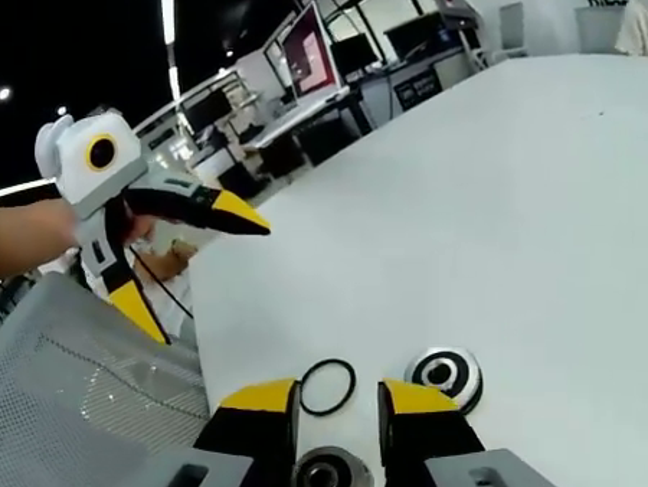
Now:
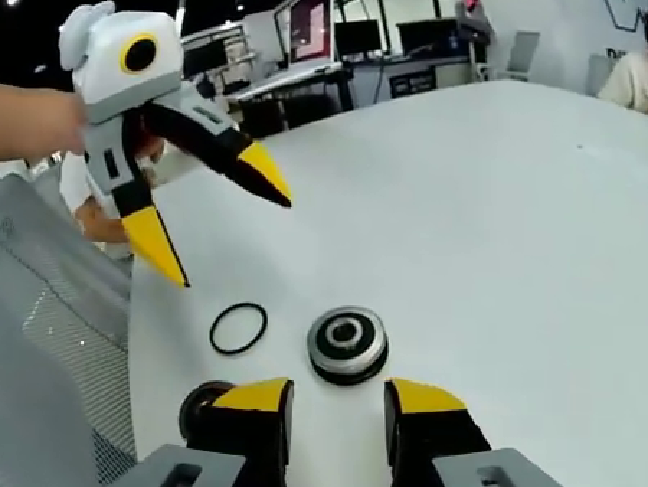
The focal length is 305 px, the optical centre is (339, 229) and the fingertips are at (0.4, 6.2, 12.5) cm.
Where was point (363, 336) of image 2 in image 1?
[458, 374]
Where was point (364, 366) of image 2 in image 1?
[465, 402]
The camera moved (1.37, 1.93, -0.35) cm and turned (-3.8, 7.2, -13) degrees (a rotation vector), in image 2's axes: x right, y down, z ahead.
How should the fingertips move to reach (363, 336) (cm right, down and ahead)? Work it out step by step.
Same point in image 1: (458, 374)
Lens distortion: too large to triangulate
Estimated depth ≈ 14.8 cm
Right of the camera ≈ 1.2 cm
Down from the camera ≈ 5.4 cm
From the fingertips = (right, down, depth) - fingertips = (1.2, 5.4, 14.8) - (0.4, 6.2, 12.5) = (0.8, -0.8, 2.3) cm
Between the fingers? no
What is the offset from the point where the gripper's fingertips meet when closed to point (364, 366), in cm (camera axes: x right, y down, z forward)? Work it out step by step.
Same point in image 1: (465, 402)
Lens distortion: too large to triangulate
Estimated depth ≈ 13.9 cm
Right of the camera ≈ 1.2 cm
Down from the camera ≈ 6.7 cm
From the fingertips = (right, down, depth) - fingertips = (1.2, 6.7, 13.9) - (0.4, 6.2, 12.5) = (0.8, 0.5, 1.4) cm
Between the fingers? maybe
